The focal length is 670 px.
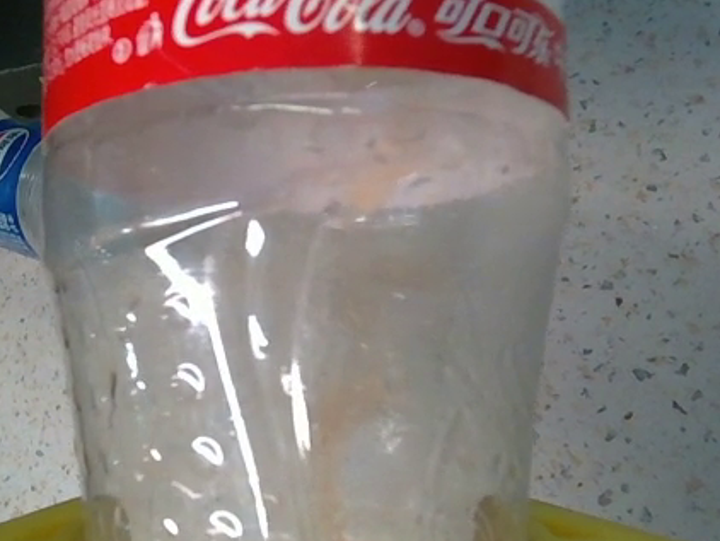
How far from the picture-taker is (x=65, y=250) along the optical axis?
0.077 metres

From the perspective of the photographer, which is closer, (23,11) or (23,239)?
(23,11)

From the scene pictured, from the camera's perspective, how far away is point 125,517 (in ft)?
0.227

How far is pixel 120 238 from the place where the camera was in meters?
0.072

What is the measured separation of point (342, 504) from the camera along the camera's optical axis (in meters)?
0.066

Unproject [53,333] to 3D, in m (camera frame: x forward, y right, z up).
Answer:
(0.280, -0.135, -0.028)

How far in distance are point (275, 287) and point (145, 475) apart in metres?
0.024

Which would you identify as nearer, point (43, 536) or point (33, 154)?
point (43, 536)

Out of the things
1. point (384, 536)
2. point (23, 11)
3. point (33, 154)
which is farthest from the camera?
point (33, 154)

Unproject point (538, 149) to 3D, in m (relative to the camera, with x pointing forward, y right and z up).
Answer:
(0.080, 0.020, 0.014)

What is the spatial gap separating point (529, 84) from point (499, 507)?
4.7 centimetres

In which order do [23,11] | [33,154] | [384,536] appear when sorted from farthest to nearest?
[33,154], [23,11], [384,536]

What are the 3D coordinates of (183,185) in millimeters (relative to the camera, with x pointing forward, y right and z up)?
(70, -19, 9)

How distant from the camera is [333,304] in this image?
6.9 centimetres

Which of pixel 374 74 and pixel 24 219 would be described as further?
pixel 24 219

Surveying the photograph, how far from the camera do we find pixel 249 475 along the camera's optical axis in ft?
0.213

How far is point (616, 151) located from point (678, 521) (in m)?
0.105

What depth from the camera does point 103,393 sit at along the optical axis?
7.3 centimetres

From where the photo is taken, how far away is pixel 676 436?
178mm

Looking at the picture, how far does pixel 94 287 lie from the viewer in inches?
2.90

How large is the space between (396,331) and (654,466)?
0.135 m

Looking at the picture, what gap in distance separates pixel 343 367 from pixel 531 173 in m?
0.032
